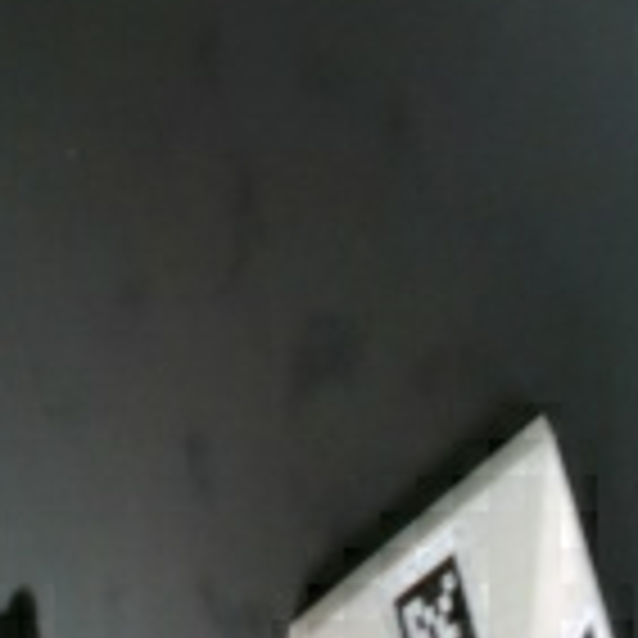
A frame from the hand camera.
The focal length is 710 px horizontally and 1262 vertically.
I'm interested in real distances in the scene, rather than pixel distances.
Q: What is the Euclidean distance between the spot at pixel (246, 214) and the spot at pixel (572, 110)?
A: That's roughly 3.7 inches.
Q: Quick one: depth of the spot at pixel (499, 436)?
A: Roughly 8.5 inches.
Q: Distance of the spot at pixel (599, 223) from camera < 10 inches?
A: yes
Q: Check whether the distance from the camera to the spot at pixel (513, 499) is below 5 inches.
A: no
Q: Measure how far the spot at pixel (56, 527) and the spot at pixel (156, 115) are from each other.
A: ~3.2 inches
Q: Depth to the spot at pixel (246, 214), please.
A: It's about 8.2 inches away.
